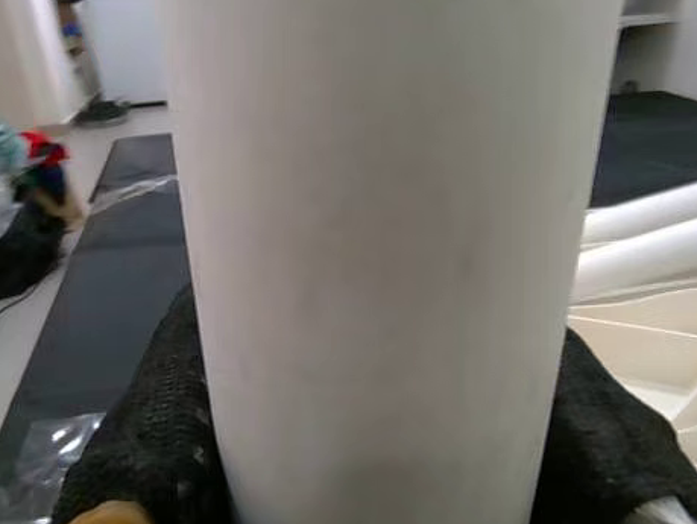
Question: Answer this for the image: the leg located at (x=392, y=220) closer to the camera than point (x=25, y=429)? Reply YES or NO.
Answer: YES.

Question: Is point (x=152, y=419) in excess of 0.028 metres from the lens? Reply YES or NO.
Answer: YES.

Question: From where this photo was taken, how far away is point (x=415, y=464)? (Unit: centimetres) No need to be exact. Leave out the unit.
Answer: 5

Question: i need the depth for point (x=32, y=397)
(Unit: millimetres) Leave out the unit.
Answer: 350

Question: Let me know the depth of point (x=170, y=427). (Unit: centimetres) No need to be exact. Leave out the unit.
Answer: 6

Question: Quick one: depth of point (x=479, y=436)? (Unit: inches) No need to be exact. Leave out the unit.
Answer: 2

